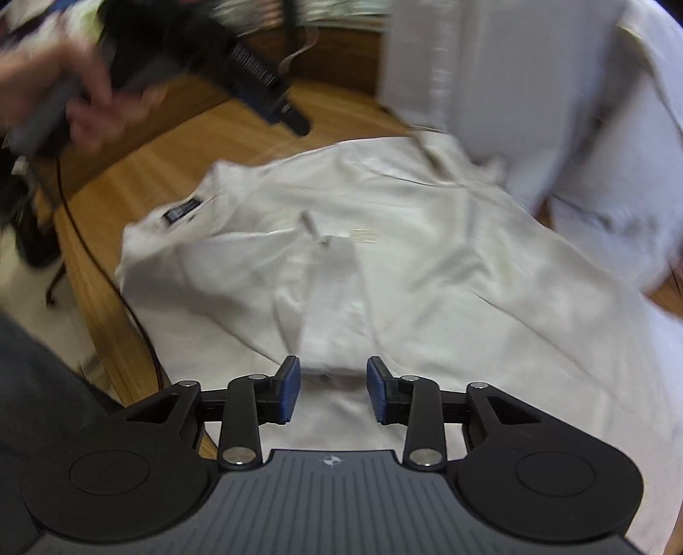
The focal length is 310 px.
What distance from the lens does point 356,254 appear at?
305 mm

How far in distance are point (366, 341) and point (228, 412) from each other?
0.174 m

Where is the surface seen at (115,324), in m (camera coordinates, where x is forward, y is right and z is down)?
(0.276, -0.222, 0.035)

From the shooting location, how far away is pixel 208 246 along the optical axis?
0.984ft

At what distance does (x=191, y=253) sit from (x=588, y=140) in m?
0.500

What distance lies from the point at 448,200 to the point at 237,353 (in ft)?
0.911

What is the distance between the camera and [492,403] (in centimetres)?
8.3

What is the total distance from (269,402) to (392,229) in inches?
10.48

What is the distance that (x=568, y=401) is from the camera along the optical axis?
0.695ft

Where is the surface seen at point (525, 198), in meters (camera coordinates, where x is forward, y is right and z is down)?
(0.332, 0.239, -0.113)

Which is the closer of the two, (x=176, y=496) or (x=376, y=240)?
(x=176, y=496)

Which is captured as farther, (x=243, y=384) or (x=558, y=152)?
(x=558, y=152)

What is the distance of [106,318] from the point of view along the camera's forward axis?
27.9 centimetres

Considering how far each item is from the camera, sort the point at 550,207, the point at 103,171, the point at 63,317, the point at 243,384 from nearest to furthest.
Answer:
1. the point at 243,384
2. the point at 550,207
3. the point at 103,171
4. the point at 63,317

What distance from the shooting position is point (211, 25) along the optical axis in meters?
0.123

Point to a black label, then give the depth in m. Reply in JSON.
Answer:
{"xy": [182, 211], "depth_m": 0.352}

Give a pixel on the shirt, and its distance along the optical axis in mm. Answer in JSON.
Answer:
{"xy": [448, 278], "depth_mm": 289}

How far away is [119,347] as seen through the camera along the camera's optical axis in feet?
0.858

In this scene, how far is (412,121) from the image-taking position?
45.4 cm
